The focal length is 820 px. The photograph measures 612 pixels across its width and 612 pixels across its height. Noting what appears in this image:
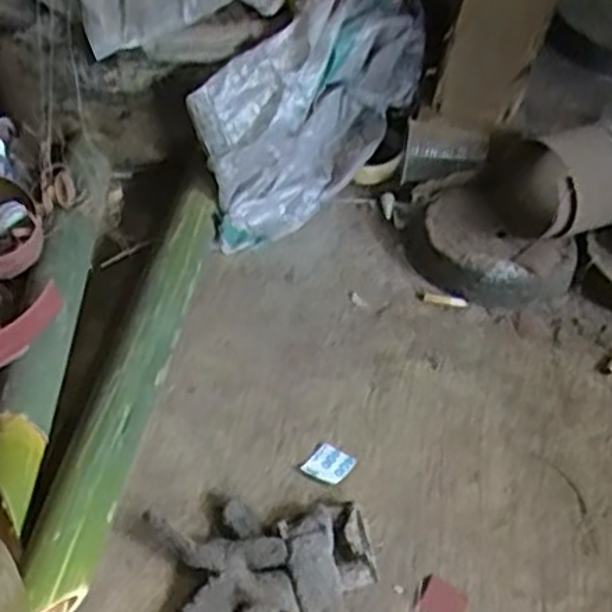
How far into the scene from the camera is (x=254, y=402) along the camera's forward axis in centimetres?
71.8

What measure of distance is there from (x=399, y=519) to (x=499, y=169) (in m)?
0.419

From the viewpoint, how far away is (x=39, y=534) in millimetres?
539

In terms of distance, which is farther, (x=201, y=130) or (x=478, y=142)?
(x=478, y=142)

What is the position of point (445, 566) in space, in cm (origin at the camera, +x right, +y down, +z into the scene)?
(10.6, 19.9, 62.5)

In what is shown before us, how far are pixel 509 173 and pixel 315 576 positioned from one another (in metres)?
0.497

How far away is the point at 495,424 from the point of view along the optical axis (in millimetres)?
735

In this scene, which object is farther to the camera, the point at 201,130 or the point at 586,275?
the point at 586,275

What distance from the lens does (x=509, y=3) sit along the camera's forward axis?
0.875 meters

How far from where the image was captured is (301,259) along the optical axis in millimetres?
876

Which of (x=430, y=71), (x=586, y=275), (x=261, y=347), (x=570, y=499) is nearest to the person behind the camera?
(x=570, y=499)

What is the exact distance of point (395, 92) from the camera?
0.977 metres

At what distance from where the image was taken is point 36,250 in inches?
28.74

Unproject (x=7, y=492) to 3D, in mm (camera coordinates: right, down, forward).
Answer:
(-218, 136, 574)

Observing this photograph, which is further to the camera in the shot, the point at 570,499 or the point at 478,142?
the point at 478,142

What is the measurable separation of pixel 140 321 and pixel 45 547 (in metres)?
0.226

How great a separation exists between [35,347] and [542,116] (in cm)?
83.3

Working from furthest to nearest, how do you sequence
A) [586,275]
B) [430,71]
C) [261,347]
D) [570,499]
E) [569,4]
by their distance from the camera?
1. [569,4]
2. [430,71]
3. [586,275]
4. [261,347]
5. [570,499]

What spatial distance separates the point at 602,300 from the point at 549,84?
1.427ft

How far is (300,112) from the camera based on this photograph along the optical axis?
2.762 ft

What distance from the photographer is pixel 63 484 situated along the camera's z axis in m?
0.574

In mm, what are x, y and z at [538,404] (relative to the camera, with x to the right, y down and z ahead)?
(207, 90, 760)

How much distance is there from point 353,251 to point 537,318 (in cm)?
19.9
